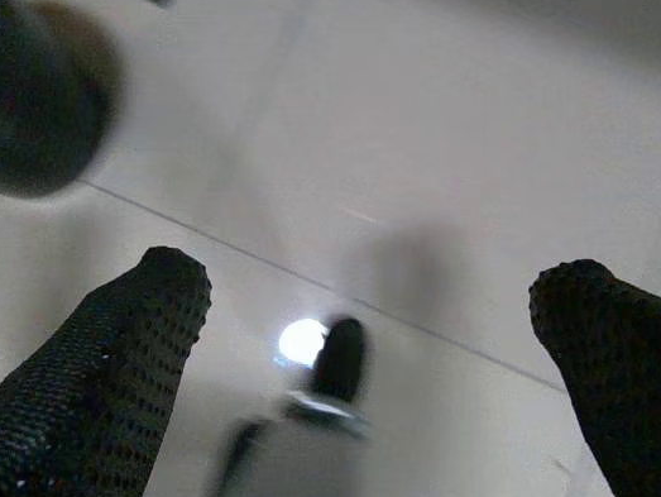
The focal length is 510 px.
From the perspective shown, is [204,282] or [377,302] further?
[377,302]

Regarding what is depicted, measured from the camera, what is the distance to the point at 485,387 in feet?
1.96

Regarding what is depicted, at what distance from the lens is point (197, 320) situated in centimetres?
9.8

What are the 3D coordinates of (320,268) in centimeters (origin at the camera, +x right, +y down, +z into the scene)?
(-1.3, 2.5, 62.4)

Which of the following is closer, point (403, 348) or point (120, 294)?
point (120, 294)

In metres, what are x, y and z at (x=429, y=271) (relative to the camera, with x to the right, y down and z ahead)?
(0.119, 0.028, 0.615)

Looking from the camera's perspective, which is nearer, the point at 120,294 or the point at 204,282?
the point at 120,294

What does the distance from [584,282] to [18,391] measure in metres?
0.09

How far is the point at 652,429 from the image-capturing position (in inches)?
2.68

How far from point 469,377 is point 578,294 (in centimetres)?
54.6

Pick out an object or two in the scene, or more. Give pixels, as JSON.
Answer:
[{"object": "bin", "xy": [9, 99]}]

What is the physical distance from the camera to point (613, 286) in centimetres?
8.4

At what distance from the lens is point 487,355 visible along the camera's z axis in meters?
0.60

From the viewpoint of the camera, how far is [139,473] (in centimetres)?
7.2

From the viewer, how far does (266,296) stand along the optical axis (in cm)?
62.4

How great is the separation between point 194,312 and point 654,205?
0.67 m

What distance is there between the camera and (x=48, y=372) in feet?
0.20
